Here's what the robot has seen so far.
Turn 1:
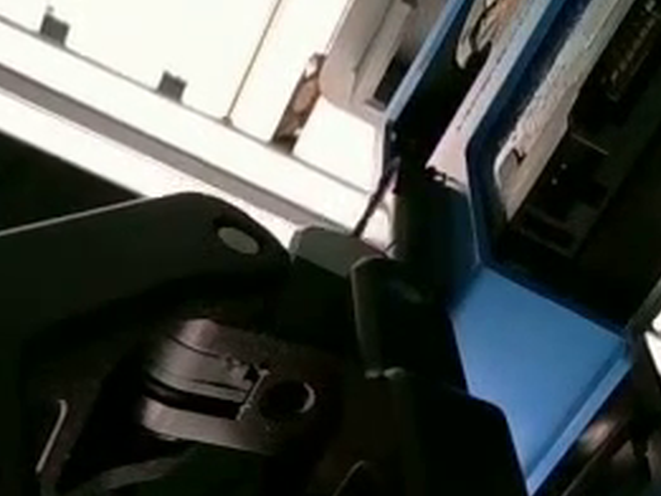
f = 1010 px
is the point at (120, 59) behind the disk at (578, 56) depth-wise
yep
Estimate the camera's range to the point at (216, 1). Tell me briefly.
That's 32.6 centimetres.
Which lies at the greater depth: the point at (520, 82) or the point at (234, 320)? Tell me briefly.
The point at (520, 82), by depth.
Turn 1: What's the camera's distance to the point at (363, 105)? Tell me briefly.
Close to 32.5 centimetres.
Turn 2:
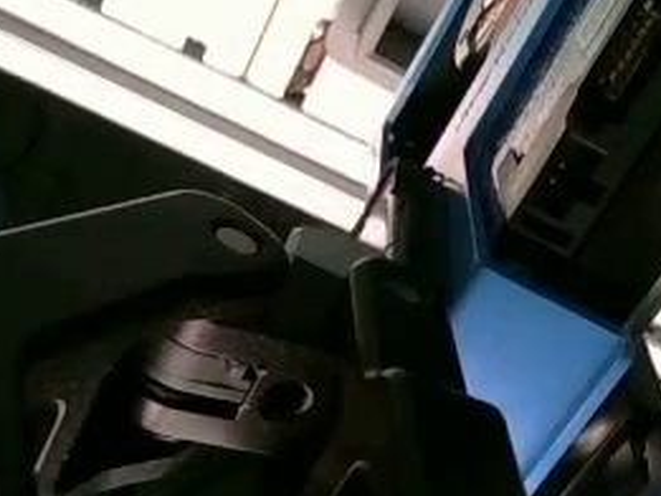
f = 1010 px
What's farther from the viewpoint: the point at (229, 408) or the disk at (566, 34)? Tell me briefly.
The disk at (566, 34) is deeper.
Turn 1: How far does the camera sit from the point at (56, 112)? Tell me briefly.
It's 34.6 centimetres away.
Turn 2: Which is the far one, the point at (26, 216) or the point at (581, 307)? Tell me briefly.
The farther one is the point at (26, 216).
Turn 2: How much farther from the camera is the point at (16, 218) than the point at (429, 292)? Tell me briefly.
Approximately 120.5 centimetres.
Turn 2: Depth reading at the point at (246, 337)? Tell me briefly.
10.7 centimetres from the camera.
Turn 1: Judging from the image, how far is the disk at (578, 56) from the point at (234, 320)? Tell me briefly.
It's about 5.6 centimetres.
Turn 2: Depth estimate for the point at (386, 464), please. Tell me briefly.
It's roughly 8.6 centimetres from the lens.
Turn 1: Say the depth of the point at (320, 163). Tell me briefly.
I'd say 34.6 centimetres.
